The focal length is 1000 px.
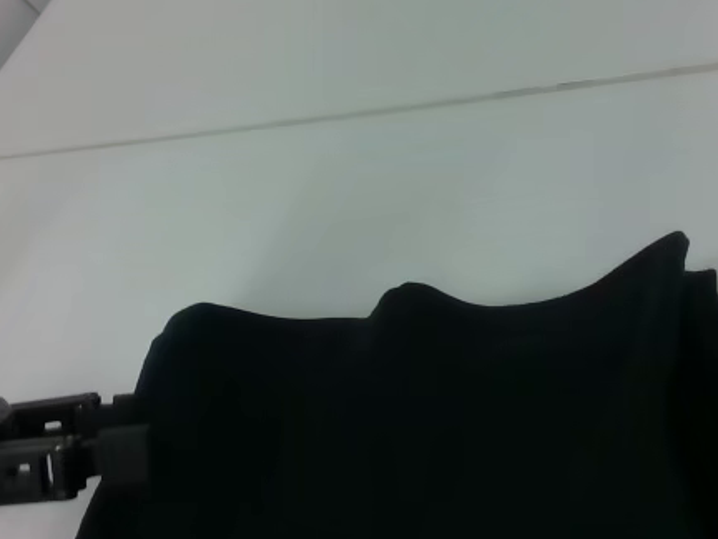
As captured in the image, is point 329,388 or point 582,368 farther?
point 329,388

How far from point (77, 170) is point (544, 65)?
339 mm

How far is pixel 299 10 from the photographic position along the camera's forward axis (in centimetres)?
61.7

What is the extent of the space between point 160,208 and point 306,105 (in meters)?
0.10

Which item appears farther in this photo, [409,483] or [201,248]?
[201,248]

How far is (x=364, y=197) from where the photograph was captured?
18.24 inches

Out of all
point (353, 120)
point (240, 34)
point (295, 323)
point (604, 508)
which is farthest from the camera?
point (240, 34)

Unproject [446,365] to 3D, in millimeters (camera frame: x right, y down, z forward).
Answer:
(31, 34, 362)

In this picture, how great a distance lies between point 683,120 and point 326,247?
16.4cm

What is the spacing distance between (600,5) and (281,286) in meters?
0.19

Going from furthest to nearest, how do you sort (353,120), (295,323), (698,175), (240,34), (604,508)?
(240,34), (353,120), (295,323), (698,175), (604,508)

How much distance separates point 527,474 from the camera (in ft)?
1.04

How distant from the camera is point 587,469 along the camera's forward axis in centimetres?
30.6

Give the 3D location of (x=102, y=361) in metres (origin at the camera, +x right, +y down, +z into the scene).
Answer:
(-0.127, 0.046, 0.501)

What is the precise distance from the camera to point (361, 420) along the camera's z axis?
37.3 cm

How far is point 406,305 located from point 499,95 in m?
0.12

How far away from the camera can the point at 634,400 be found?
308 millimetres

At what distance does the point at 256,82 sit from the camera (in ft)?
1.94

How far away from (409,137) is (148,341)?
16.0cm

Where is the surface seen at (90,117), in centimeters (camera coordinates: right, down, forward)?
(-18.4, -10.5, 69.6)

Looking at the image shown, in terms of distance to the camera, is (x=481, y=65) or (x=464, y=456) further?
(x=481, y=65)

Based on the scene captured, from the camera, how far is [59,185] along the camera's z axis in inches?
25.95

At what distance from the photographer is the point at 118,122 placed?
66.7cm
